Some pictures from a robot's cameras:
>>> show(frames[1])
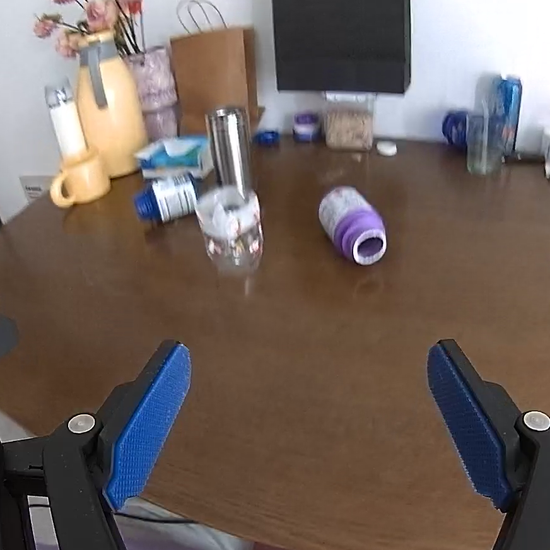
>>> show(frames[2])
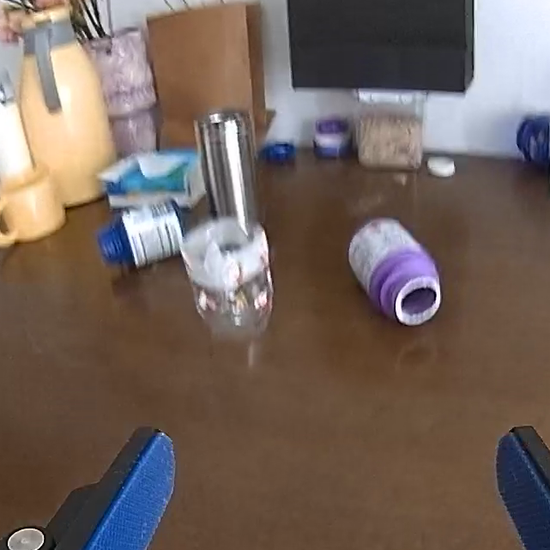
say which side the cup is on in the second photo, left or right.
Left.
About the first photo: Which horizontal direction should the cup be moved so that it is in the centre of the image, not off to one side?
Right.
